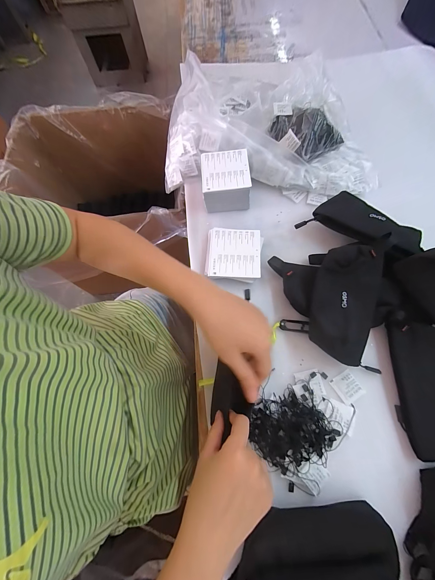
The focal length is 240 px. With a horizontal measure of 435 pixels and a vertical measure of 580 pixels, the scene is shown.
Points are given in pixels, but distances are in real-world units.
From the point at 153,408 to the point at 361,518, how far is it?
0.293m

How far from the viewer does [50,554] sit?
182 mm

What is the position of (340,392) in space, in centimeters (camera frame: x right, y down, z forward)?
(19.2, 16.1, 37.1)

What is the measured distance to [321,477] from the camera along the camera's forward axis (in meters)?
0.333

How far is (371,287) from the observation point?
380 mm

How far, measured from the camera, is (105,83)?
193.6 cm

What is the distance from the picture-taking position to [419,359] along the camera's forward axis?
36.3 centimetres

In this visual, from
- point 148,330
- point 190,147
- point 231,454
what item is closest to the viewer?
point 231,454

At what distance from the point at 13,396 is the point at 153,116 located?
103.1 cm

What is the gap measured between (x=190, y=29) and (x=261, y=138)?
0.626m

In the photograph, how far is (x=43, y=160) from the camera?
42.12 inches

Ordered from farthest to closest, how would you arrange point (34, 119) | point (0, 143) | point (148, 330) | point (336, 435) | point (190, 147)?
point (0, 143) → point (34, 119) → point (190, 147) → point (148, 330) → point (336, 435)

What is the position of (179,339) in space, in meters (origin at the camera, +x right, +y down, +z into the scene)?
(-0.075, 0.100, 0.479)

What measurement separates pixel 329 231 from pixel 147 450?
0.449 m

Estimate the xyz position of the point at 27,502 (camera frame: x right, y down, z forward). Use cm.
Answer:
(-14.0, 15.8, 17.8)

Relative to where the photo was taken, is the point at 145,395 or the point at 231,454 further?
the point at 145,395

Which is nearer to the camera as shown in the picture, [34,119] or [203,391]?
[203,391]

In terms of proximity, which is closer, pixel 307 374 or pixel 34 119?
pixel 307 374

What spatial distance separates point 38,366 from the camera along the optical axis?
0.672ft

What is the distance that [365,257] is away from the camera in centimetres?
37.5

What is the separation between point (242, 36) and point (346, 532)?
1.164m

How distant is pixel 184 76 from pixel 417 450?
0.889 m

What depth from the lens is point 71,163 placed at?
3.591 ft
